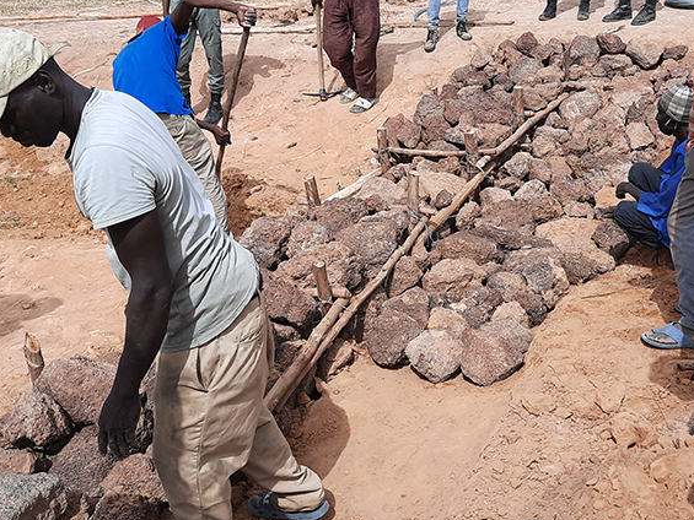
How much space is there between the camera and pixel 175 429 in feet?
8.22

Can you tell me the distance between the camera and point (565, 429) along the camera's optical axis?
3.17 metres

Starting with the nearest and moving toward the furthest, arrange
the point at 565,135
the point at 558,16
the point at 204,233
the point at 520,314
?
1. the point at 204,233
2. the point at 520,314
3. the point at 565,135
4. the point at 558,16

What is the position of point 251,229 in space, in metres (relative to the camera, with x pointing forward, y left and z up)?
(5.17, 0.64, 0.21)

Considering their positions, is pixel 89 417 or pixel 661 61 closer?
pixel 89 417

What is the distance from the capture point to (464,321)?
13.9 feet

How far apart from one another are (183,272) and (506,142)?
416 centimetres

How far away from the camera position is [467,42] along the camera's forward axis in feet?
27.3

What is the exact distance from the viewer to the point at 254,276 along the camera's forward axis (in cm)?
261

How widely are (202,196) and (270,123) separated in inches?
231

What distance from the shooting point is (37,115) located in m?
2.21

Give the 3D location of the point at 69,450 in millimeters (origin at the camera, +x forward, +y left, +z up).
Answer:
(3506, 1227, -858)

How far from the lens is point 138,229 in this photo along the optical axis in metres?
2.12

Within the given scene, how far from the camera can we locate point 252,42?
9752 mm

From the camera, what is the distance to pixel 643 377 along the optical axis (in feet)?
11.0

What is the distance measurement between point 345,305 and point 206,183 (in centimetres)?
123

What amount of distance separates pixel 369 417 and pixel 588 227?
225cm

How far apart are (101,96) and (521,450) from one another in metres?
2.14

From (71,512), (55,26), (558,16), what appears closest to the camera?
(71,512)

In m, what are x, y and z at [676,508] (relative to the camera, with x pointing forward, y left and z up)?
(2.52, -1.19, -0.90)

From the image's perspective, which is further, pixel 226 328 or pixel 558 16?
pixel 558 16

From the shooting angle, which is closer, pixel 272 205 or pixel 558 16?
pixel 272 205

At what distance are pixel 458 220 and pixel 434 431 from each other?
6.72ft
